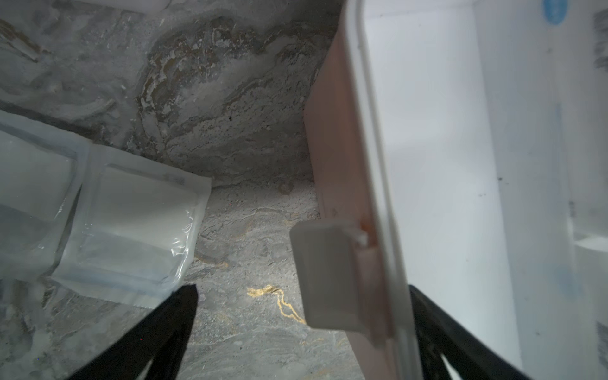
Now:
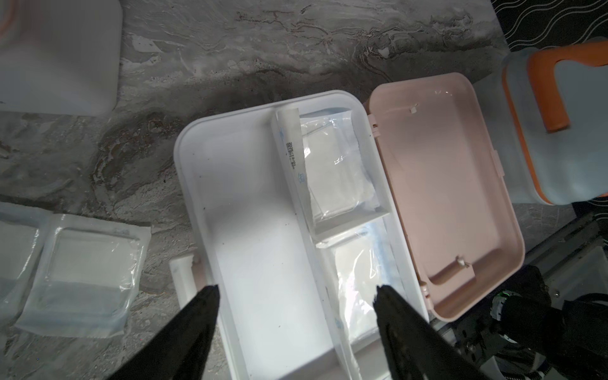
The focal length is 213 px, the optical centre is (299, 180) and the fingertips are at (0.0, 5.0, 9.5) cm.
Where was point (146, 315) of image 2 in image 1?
[201, 288]
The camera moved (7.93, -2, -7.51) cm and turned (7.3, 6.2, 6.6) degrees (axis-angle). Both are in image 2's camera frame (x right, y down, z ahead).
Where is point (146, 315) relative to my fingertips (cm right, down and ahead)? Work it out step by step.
Match in image 1: (201, 288)
Lens distortion: small
Without the rotation = (201, 288) rotated by (-7.3, -6.2, -6.6) degrees = (179, 346)
Shift in x = 179 − 146 = 33 px
Pixels from centre = 179 − 299 = -120 px
Depth = (focal length × move right − pixels from centre × move ahead) / shift = (213 × 7.93 − (-120) × (-7.51)) / 33 = (1689.09 − 901.2) / 33 = 787.89 / 33 = 23.9 cm
Right of the camera ≈ -17.2 cm
Down from the camera ≈ 14.3 cm
Offset = (right, down, depth) − fingertips = (-17.2, 14.3, 23.9) − (0.0, 5.0, 9.5) = (-17.2, 9.3, 14.4) cm
Between the fingers? no
